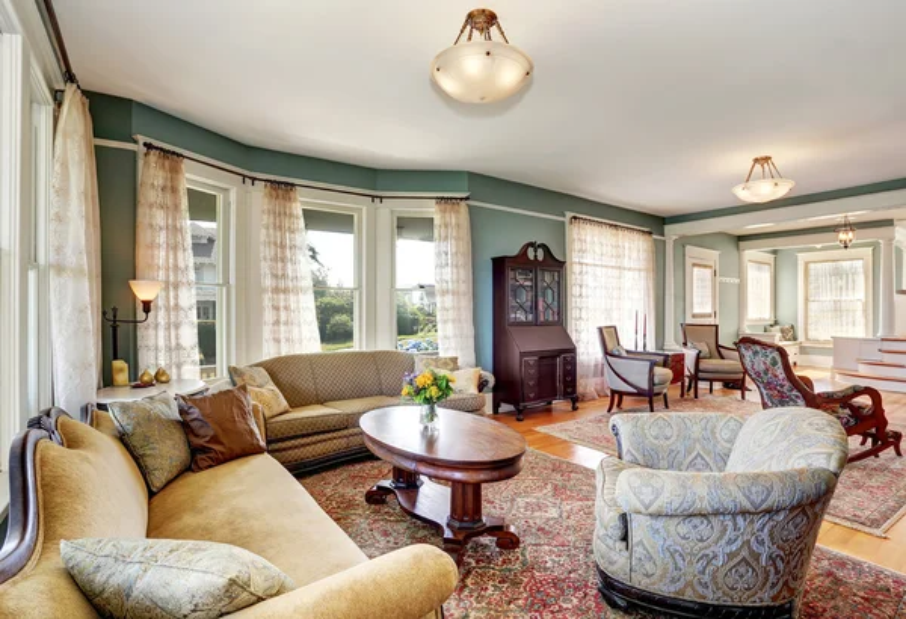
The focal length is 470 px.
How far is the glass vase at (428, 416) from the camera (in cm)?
275.0
